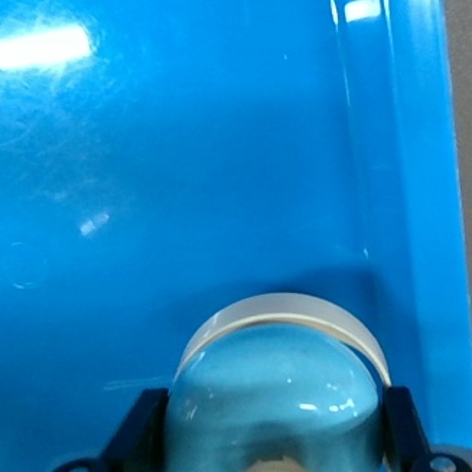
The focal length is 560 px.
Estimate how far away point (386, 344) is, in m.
0.179
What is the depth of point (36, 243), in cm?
18.2
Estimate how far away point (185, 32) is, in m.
0.162
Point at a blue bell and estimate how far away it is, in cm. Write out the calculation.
Pixel: (273, 432)
Edge pixels: (165, 436), (384, 405)
Size in the image = √((384 - 165)² + (436 - 405)²) = 221 px
Actual size ≈ 5.5 cm
Depth = focal length · actual size / size in the image = 560 · 5.5 / 221 = 13.9 cm
